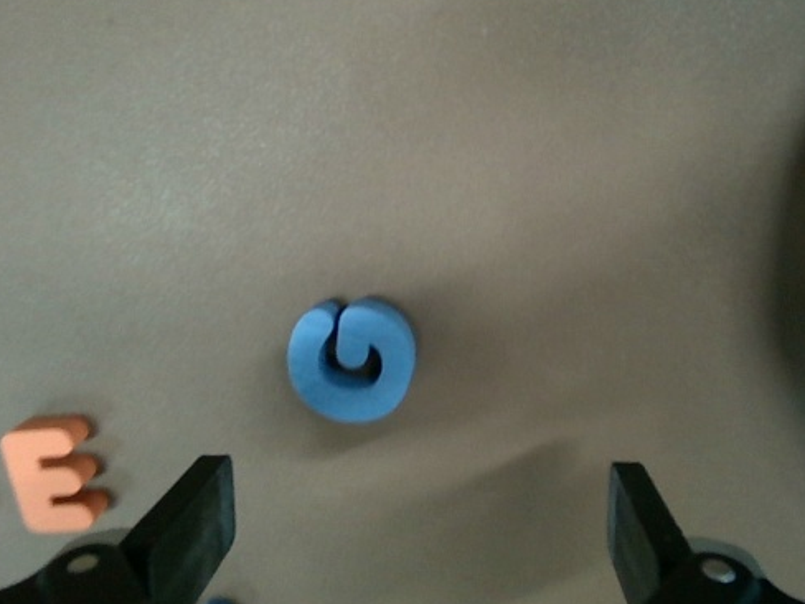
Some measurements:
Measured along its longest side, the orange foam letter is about 3.3 cm.
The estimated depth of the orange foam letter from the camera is 17.4 cm.
